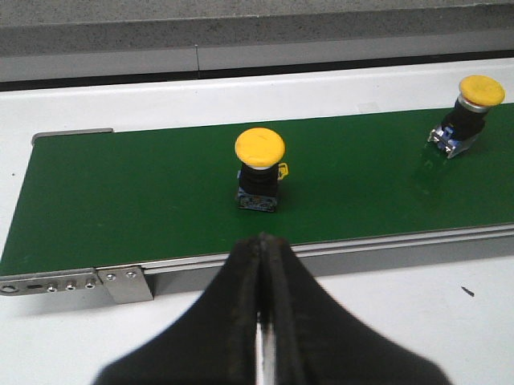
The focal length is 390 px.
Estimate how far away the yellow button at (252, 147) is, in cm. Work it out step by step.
True size: about 3.7 cm
Opposite edges: (235, 147), (284, 147)
Size in the image = 284 - 235 = 49 px
Depth = focal length * true size / size in the image = 390 * 3.7 / 49 = 29.4 cm
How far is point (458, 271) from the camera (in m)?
0.390
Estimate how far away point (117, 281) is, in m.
0.323
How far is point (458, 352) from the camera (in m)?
0.343
